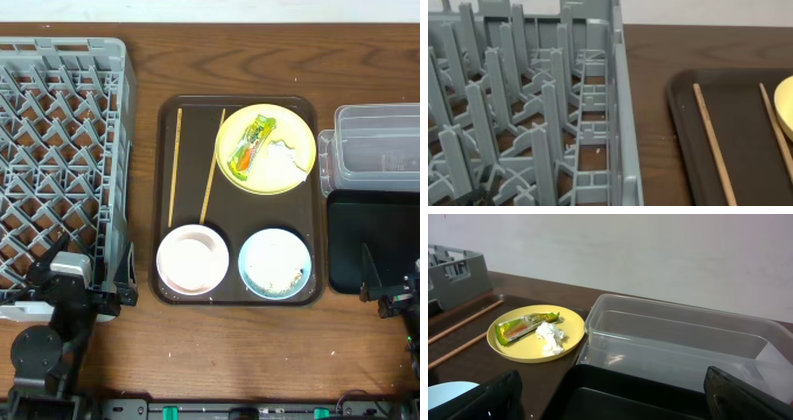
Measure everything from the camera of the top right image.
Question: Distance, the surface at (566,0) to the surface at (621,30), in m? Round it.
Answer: roughly 0.15 m

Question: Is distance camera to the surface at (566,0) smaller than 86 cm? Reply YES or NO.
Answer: YES

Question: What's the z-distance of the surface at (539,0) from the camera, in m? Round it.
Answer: Roughly 0.48 m.

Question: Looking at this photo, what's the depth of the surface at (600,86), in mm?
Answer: About 420 mm from the camera.

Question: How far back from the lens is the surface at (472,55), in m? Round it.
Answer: Maybe 0.45 m.

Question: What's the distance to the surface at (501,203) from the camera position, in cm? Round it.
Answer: The depth is 30 cm.

